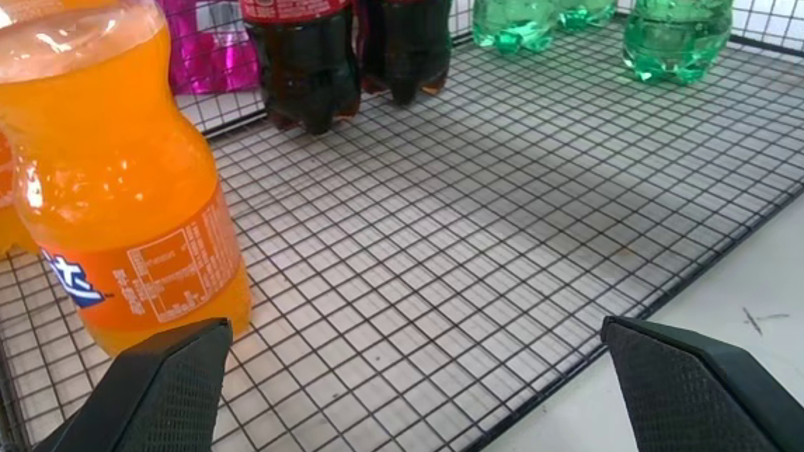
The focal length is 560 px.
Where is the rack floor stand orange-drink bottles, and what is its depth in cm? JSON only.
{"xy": [103, 180], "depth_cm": 16.1}
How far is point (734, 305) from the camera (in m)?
0.22
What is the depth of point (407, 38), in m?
0.32
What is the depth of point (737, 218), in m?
0.26
